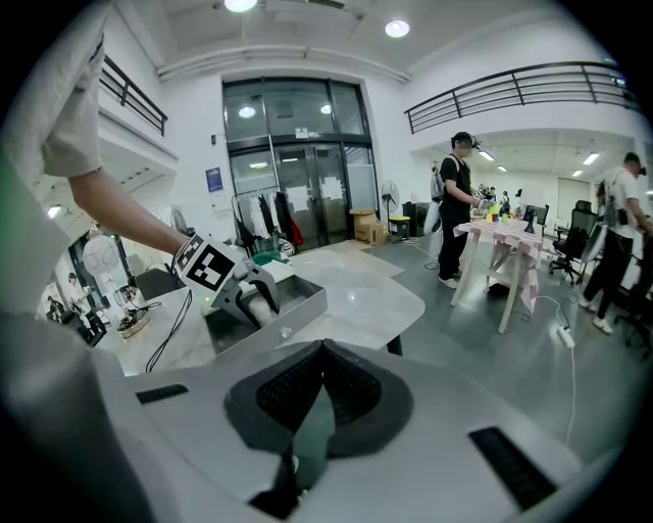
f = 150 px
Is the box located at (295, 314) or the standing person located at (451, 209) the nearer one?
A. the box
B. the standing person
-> A
